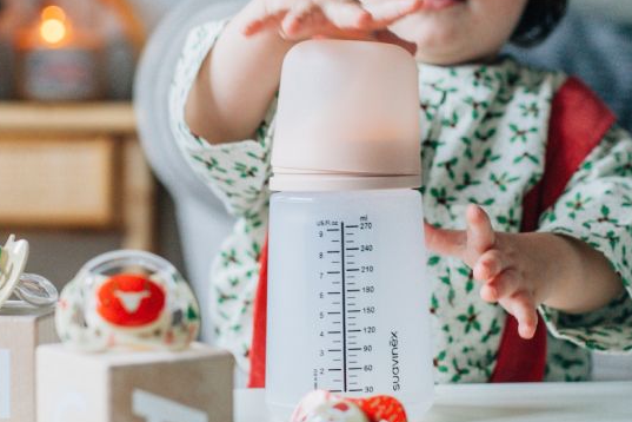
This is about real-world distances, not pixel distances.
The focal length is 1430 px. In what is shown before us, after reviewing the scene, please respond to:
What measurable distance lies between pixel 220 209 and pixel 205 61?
1010 millimetres

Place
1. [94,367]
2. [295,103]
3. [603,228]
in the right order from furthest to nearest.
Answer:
[603,228]
[295,103]
[94,367]

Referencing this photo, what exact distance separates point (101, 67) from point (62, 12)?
0.66ft

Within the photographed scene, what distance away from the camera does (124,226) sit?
2.18 metres

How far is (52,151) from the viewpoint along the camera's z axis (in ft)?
7.01

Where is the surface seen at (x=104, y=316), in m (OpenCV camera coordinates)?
(-0.08, 0.04, 0.54)

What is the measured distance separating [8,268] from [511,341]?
0.44m

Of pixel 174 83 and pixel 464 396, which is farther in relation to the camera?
pixel 174 83

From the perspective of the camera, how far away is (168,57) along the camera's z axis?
172 centimetres

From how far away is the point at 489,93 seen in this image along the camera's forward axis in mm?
1039

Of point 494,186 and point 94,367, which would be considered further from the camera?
point 494,186

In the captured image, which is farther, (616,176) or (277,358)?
(616,176)

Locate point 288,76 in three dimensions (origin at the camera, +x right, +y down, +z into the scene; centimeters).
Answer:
(-1, -6, 68)

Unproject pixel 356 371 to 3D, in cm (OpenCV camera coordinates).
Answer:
(2, 8, 70)

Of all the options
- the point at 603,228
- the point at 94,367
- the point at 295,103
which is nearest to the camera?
the point at 94,367

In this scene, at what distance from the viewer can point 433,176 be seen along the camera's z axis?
40.4 inches

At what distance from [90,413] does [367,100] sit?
0.70 ft

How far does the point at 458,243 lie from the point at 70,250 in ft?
6.26

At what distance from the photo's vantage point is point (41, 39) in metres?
2.43

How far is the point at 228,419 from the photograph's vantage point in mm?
548

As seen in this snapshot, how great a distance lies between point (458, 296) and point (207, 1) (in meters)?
0.90

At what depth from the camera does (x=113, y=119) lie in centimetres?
213

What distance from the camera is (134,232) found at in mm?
2170
